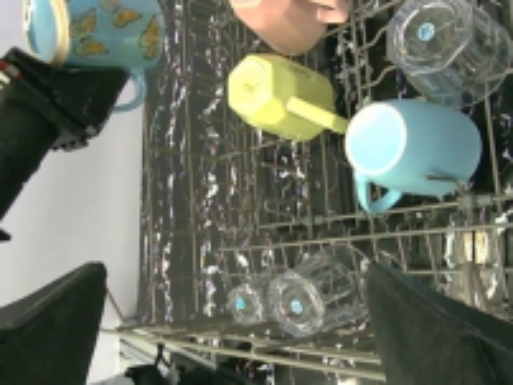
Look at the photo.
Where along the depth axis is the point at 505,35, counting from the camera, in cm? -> ~40.0 centimeters
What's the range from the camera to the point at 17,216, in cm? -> ~82.7 centimeters
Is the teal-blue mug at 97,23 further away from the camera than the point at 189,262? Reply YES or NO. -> NO
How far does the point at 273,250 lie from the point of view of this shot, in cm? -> ~64.6 centimeters
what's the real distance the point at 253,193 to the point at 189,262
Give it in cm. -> ~20.0 centimeters
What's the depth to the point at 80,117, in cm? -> ~41.2 centimeters
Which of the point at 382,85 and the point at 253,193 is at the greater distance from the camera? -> The point at 253,193
